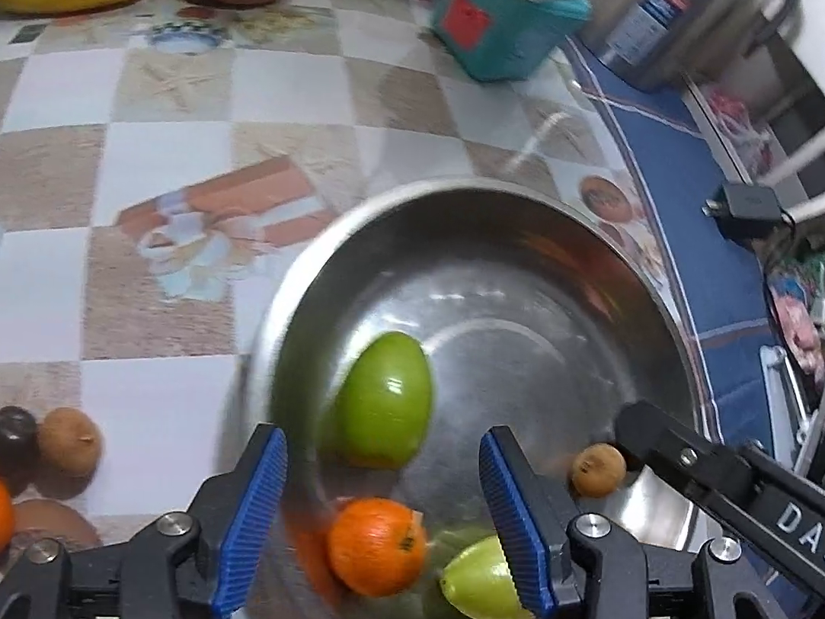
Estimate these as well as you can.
- how wide is the green fruit near (385, 399), more than 0.05 meters?
= No
- Okay, and how long is the green fruit near (385, 399)? In m, please. No need to be exact. Leave out the unit.
= 0.05
- How far back from the lens is the orange near (376, 540)? In m, please. No need to be exact. Leave out the unit.
= 0.15
- When you look at this photo, can you tell me which of the two, the steel bowl near (537, 326) or the steel kettle near (685, 3), is positioned farther away from the camera that took it?
= steel kettle
